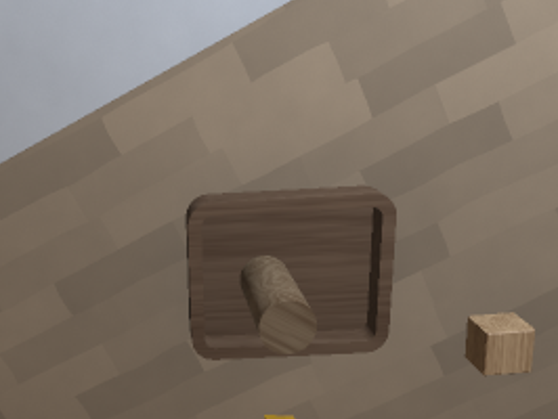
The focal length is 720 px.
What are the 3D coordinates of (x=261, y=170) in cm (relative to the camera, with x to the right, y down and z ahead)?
(-1.0, -1.9, 38.0)

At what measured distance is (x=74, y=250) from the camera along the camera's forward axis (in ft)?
1.22

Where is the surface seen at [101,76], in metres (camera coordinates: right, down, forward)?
(-0.088, -0.066, 0.355)

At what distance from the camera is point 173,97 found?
36.3cm

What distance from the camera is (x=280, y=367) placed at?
41.0 centimetres

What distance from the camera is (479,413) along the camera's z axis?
1.441 ft

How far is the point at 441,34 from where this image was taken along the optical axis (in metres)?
0.38

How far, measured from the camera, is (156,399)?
402 mm

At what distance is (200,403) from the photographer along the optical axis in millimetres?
407

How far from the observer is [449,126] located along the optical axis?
0.39 m
